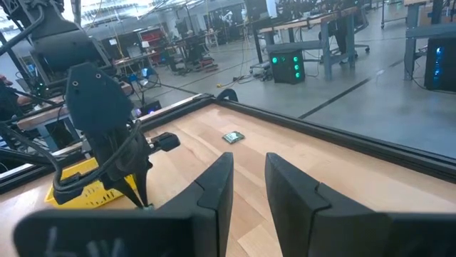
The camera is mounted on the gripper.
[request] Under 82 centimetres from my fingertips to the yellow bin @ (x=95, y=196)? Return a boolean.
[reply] True
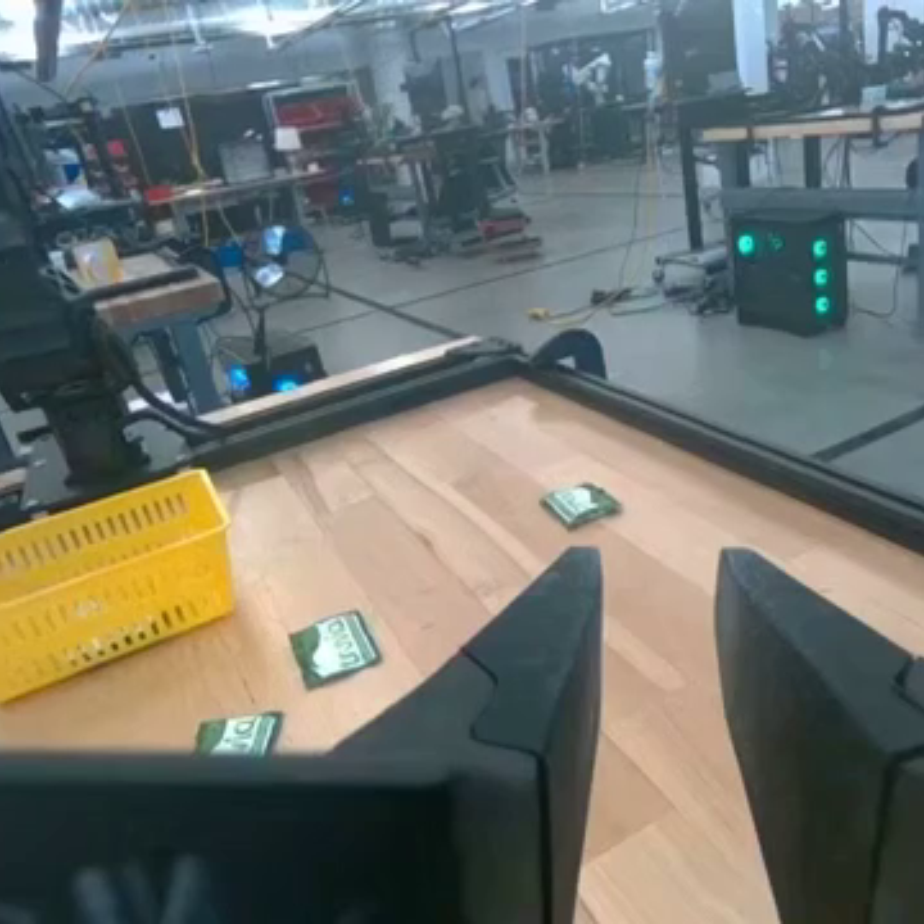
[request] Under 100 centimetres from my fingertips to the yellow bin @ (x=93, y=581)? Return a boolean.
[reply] True
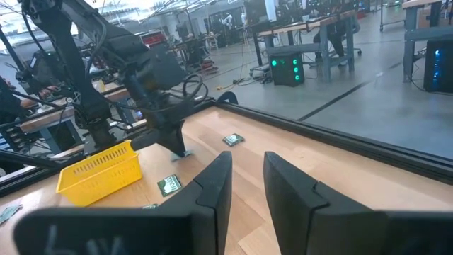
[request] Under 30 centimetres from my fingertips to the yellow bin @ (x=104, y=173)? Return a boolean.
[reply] False
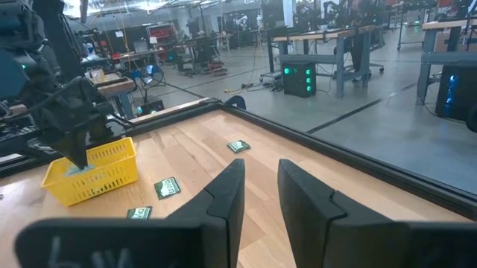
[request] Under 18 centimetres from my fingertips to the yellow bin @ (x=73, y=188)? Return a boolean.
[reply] False
